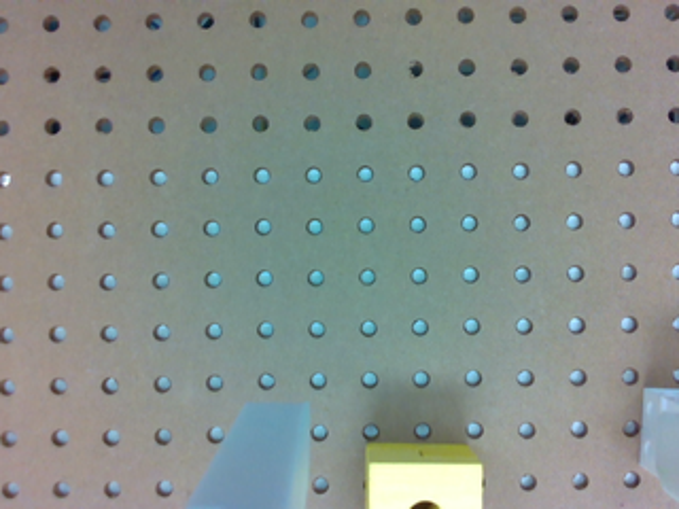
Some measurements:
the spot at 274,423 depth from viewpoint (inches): 5.2
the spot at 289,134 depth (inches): 12.7
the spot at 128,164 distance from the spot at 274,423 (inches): 8.9
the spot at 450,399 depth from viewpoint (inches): 12.7
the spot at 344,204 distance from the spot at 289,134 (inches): 1.7
